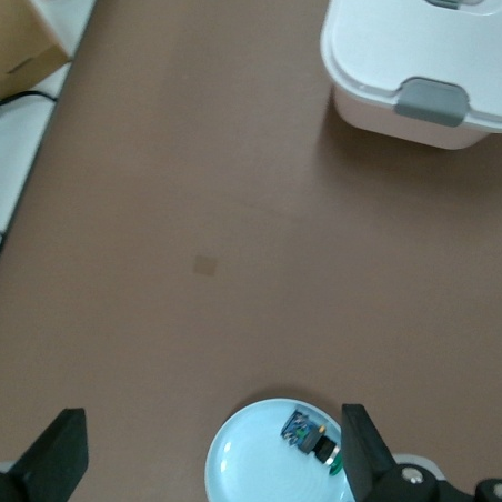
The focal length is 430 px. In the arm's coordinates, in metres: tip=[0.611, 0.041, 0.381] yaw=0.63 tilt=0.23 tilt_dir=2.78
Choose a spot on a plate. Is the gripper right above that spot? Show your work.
Plate: pixel (255, 473)
Where the gripper would land: (275, 329)
Offset right in the picture ~ -0.030 m
Offset up in the picture ~ -0.176 m
Picture right, in the arm's axes = (cos(yaw), sin(yaw)) = (cos(0.63), sin(0.63)) = (0.808, 0.589)
Picture up, in the arm's axes = (-sin(yaw), cos(yaw)) = (-0.589, 0.808)
Move = offset right * picture right + offset up * picture up = -0.030 * (0.808, 0.589) + (-0.176) * (-0.589, 0.808) = (0.079, -0.160) m
Goal = tip + move = (0.611, 0.041) + (0.079, -0.160) = (0.690, -0.119) m
Distance to move = sqrt(0.079**2 + (-0.160)**2) = 0.178 m
Lined up (within 0.02 m)? 0.178 >= 0.02, so no
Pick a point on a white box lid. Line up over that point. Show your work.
White box lid: pixel (498, 40)
Where the gripper would land: (275, 329)
Offset right in the picture ~ 0.229 m
Offset up in the picture ~ 0.281 m
Picture right, in the arm's axes = (cos(yaw), sin(yaw)) = (cos(0.63), sin(0.63)) = (0.808, 0.589)
Picture up, in the arm's axes = (-sin(yaw), cos(yaw)) = (-0.589, 0.808)
Move = offset right * picture right + offset up * picture up = 0.229 * (0.808, 0.589) + 0.281 * (-0.589, 0.808) = (0.020, 0.362) m
Goal = tip + move = (0.611, 0.041) + (0.020, 0.362) = (0.631, 0.403) m
Distance to move = sqrt(0.020**2 + 0.362**2) = 0.363 m
Already lined up (within 0.02 m)? 0.363 >= 0.02, so no
